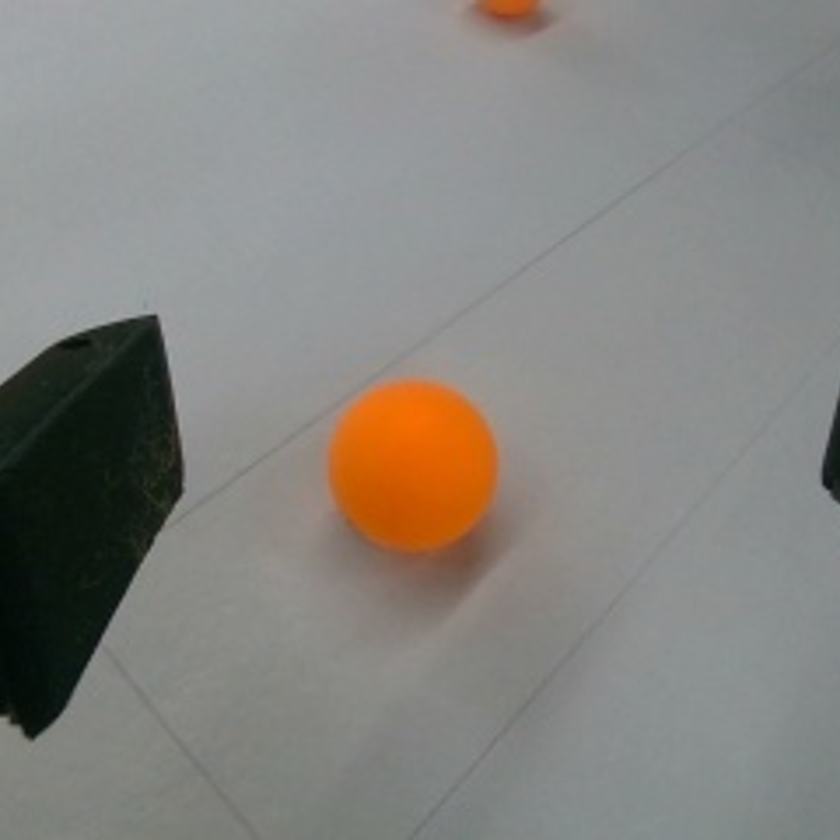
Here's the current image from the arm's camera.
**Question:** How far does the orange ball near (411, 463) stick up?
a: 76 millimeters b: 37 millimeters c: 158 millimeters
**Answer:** b: 37 millimeters

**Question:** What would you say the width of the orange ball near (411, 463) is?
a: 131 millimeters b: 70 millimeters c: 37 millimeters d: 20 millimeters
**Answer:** c: 37 millimeters

